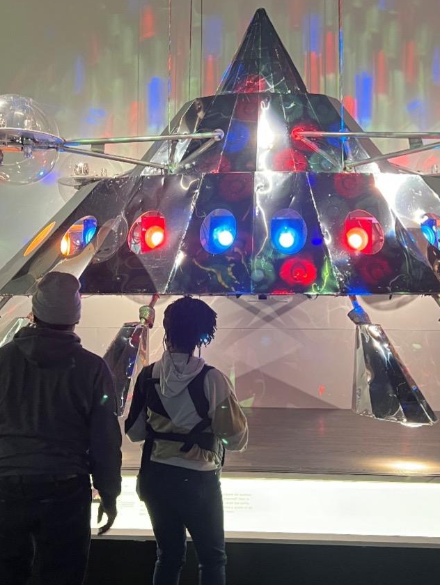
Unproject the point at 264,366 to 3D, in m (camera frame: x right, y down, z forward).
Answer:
(0.46, 0.76, 8.08)

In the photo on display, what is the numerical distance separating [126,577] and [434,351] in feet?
6.75

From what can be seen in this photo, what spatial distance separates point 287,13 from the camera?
8.11 m

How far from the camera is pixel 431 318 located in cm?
789

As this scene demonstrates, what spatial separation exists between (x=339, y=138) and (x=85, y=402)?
1.67 metres

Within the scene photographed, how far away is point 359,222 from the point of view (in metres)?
2.84

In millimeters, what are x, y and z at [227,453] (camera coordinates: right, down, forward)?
(36, 770, 3761)

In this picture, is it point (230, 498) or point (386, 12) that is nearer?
point (230, 498)

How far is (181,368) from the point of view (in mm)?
2745

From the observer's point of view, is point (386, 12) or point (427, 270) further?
point (386, 12)

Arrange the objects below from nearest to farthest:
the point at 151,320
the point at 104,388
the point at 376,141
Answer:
the point at 104,388, the point at 151,320, the point at 376,141

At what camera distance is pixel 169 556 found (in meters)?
2.78

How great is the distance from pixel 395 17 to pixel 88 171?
408 centimetres

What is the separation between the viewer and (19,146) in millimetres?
2732

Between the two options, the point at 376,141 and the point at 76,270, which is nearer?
the point at 76,270

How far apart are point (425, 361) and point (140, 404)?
7.53 ft

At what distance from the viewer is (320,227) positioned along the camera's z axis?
2824mm

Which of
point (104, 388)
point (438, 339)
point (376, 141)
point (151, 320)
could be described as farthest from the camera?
point (376, 141)

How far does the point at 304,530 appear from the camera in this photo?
3.29 metres

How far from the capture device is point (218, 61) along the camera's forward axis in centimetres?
816

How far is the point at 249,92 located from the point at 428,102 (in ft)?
16.7

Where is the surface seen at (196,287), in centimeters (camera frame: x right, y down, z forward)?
(-8, -2, 281)

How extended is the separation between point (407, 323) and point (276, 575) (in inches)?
195
